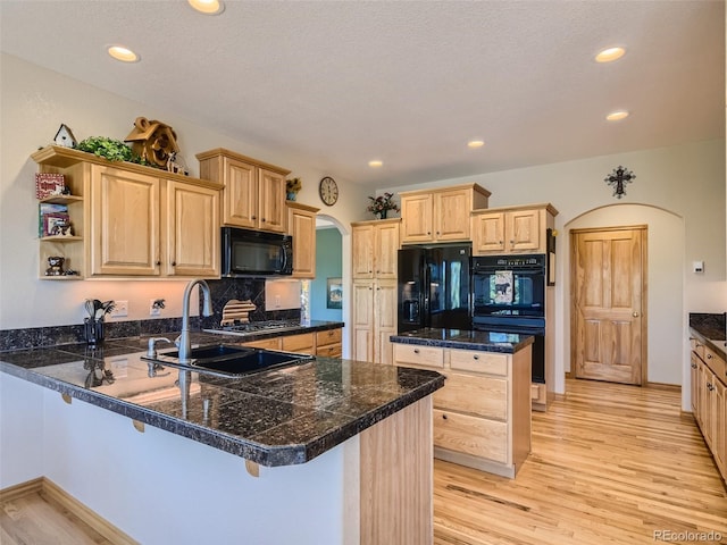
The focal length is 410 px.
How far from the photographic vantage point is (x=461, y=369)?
283cm

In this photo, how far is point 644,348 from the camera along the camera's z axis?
208 inches

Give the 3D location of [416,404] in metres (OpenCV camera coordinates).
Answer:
(0.21, 0.54, 1.66)

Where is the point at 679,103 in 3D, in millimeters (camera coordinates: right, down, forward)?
(2323, -1239, 2998)

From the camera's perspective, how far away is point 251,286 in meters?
3.91

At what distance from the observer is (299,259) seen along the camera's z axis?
408cm

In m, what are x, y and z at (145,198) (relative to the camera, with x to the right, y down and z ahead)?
(-1.45, -0.49, 2.71)

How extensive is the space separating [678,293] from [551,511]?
13.4 ft

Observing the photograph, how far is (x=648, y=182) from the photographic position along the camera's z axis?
4.09 meters

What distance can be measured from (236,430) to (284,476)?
425 millimetres

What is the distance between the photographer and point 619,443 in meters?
3.33

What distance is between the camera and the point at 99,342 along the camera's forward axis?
8.75 feet

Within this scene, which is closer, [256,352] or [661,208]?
[256,352]

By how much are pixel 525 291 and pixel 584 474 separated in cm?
179

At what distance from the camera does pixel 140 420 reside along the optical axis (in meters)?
1.31

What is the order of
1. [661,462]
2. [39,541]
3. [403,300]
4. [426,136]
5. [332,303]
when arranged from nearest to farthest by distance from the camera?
[39,541] → [661,462] → [426,136] → [403,300] → [332,303]

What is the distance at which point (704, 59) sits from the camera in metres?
2.38

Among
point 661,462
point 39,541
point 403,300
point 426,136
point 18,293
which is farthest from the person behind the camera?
point 403,300

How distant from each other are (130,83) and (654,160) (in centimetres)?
464

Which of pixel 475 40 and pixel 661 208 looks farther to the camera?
pixel 661 208

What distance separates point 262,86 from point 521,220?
9.18ft

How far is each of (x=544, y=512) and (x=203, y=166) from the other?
3.42 metres

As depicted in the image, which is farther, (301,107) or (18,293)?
(301,107)
